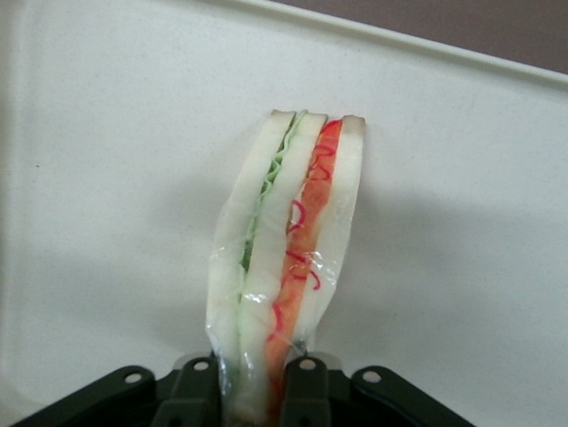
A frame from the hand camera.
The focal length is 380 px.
Q: Estimate the distance from the camera to the sandwich at (284, 257).
A: 5.2 in.
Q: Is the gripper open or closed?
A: Partly open, around the sandwich
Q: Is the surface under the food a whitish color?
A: Yes, the surface under the food is whitish.
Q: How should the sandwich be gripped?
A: Gently, to avoid squashing it
Q: How far apart, point to point, are the spot at (60, 360) and the spot at (369, 149)?
A: 8.5 in.
Q: Can you measure the sandwich at (284, 257) to the spot at (182, 114)?
A: 4.0 in.
Q: I'd like the distance from the camera to the spot at (182, 114).
A: 7.6 in.
